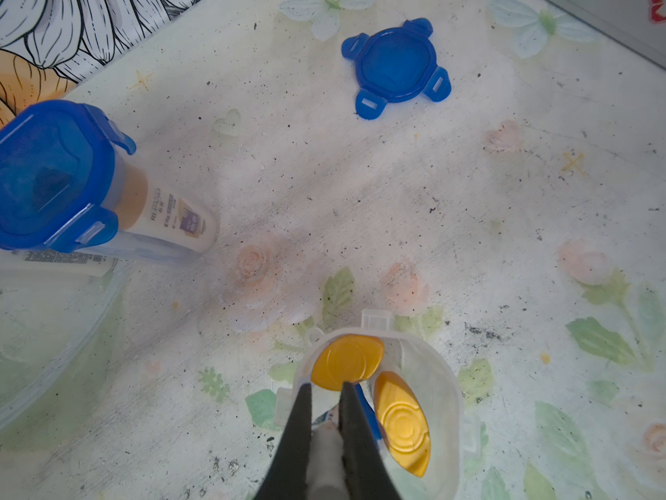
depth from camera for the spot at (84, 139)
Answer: 15.9 centimeters
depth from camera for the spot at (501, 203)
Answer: 27.2 centimeters
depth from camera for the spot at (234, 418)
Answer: 26.1 centimeters
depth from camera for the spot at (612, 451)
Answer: 22.9 centimeters
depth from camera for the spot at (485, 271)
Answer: 26.3 centimeters
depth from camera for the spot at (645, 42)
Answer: 27.4 centimeters
